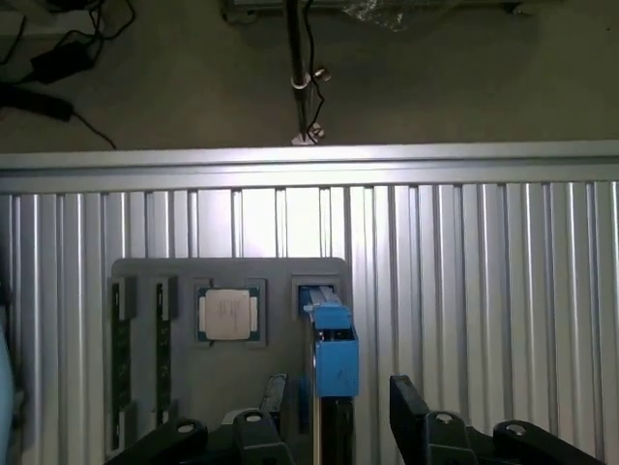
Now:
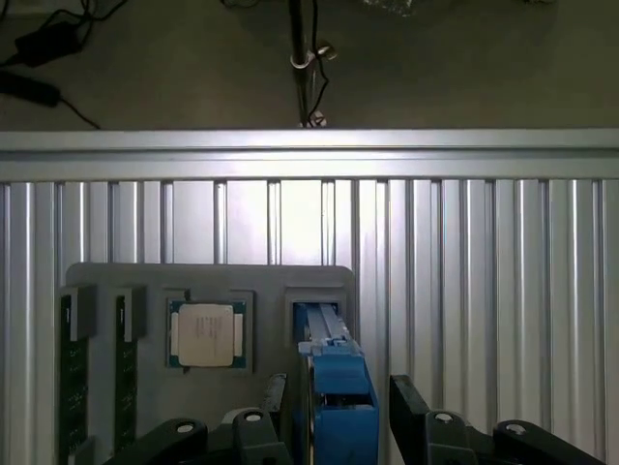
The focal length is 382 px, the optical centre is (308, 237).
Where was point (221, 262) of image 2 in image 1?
[238, 255]
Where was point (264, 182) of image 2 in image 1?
[272, 190]
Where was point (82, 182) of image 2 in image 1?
[123, 192]
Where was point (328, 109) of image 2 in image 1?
[325, 120]
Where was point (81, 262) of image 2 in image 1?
[123, 257]
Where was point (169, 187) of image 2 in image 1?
[194, 195]
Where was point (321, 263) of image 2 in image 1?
[320, 255]
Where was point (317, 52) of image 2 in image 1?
[314, 75]
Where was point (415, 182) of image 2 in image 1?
[397, 188]
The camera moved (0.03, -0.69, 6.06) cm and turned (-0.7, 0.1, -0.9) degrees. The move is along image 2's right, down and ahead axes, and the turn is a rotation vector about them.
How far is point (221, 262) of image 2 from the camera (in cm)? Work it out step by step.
In image 1: (238, 255)
Lens distortion: small
Corrected for the turn = (238, 255) rotated by (0.7, -0.1, 0.9) degrees = (237, 249)
Disparity in x = 237 - 221 = 16 px
Pixels from centre = 237 - 308 = -71 px
Depth = (focal length * move right - pixels from centre * move ahead) / disparity = (382 * 0.03 - (-71) * 6.06) / 16 = (11.46 - (-430.26)) / 16 = 441.72 / 16 = 27.6 cm
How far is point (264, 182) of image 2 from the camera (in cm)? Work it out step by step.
In image 1: (272, 190)
Lens distortion: small
Corrected for the turn = (272, 190) rotated by (0.7, -0.1, 0.9) degrees = (272, 185)
Disparity in x = 272 - 264 = 8 px, too small to triangulate
Depth ~ 27.9 cm
